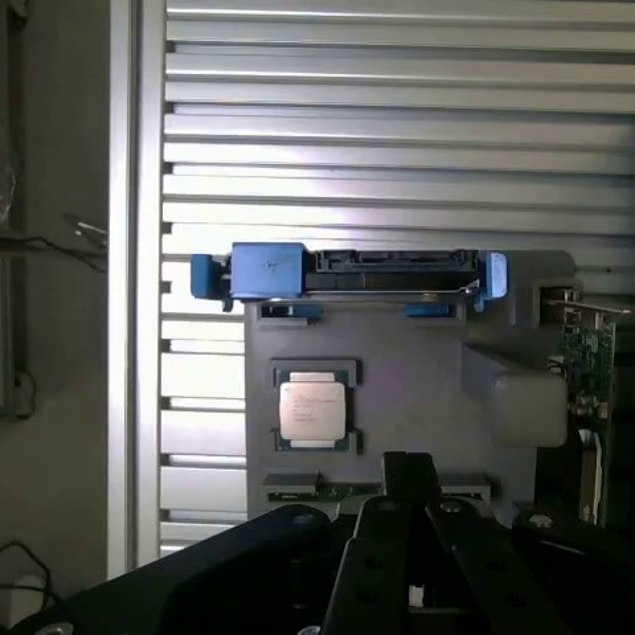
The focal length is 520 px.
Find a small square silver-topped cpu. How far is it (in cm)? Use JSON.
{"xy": [312, 406], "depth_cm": 33.5}
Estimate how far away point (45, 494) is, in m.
1.21
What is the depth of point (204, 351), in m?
0.36
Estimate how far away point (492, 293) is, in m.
0.18
